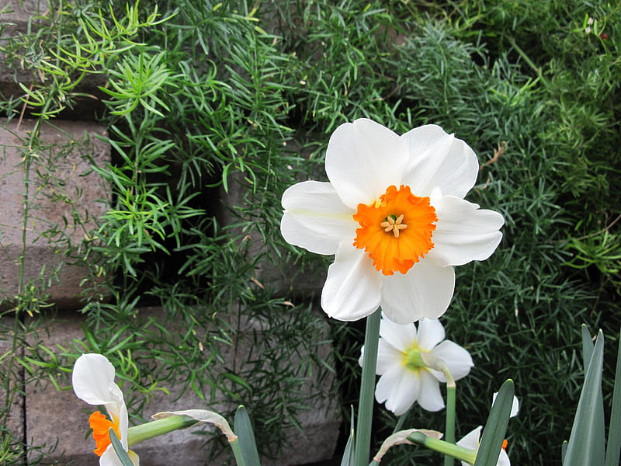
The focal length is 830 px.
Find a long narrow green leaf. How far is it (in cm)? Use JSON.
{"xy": [586, 347], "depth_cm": 34.5}
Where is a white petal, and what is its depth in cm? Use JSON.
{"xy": [364, 161], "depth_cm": 30.8}
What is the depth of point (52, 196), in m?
0.461
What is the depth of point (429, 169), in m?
0.313
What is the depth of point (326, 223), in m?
0.313
